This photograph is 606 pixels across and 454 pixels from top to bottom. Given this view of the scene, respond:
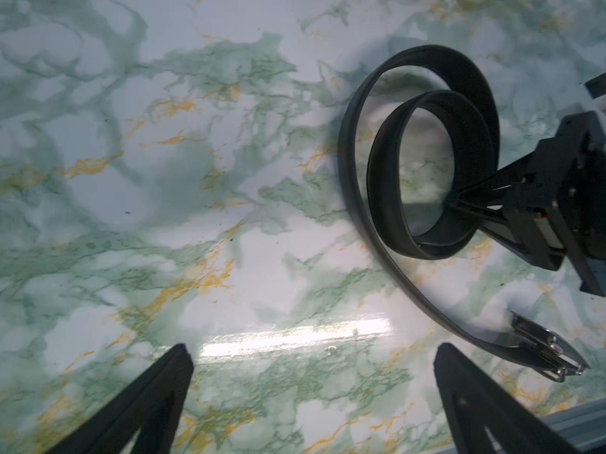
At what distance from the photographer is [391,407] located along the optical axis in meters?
0.244

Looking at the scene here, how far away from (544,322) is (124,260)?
425 millimetres

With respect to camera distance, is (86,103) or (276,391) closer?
(86,103)

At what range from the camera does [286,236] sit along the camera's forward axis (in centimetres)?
21.2

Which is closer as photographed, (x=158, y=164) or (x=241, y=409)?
(x=158, y=164)

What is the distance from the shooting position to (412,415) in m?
0.250

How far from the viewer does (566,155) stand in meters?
0.144

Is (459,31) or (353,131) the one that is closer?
(353,131)

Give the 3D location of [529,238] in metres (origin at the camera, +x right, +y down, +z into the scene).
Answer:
(0.145, 0.007, 0.161)

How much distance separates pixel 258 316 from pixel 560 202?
0.208 metres

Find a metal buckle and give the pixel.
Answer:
[546, 350]

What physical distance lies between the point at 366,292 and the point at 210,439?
6.44 inches

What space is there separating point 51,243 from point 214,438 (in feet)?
0.579

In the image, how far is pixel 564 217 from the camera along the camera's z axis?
0.138m

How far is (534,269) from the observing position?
28.5cm

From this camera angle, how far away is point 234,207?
20.1 cm

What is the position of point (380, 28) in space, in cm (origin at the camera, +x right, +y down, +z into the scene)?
(7.1, -17.2, 22.5)

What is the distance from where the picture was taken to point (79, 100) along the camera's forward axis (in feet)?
0.565
